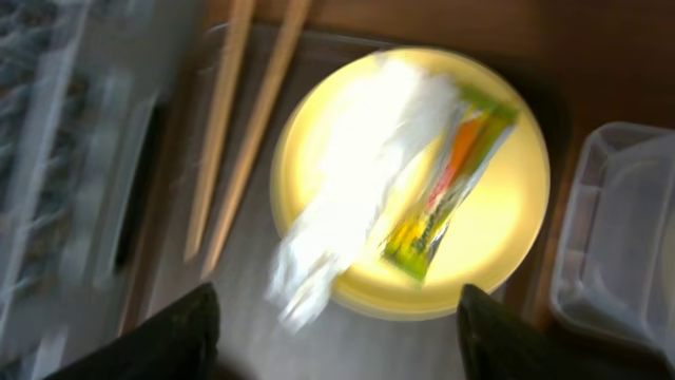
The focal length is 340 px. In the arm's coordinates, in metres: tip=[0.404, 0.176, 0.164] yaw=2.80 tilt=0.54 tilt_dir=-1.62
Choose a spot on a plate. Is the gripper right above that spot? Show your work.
Plate: pixel (493, 230)
Where the gripper would land: (373, 254)
Offset right in the picture ≈ 0.085 m
Offset up in the picture ≈ 0.018 m
Picture right, in the arm's axes = (cos(yaw), sin(yaw)) = (cos(2.80), sin(2.80)) = (-0.942, 0.335)
Picture up, in the arm's axes = (-sin(yaw), cos(yaw)) = (-0.335, -0.942)
Move = offset right · picture right + offset up · picture up = 0.085 · (-0.942, 0.335) + 0.018 · (-0.335, -0.942) = (-0.086, 0.012) m
New position = tip + move = (0.404, 0.176) + (-0.086, 0.012) = (0.318, 0.188) m
Length of the move = √((-0.086)² + 0.012²) = 0.087 m
Lined up (within 0.02 m)? 0.087 ≥ 0.02, so no
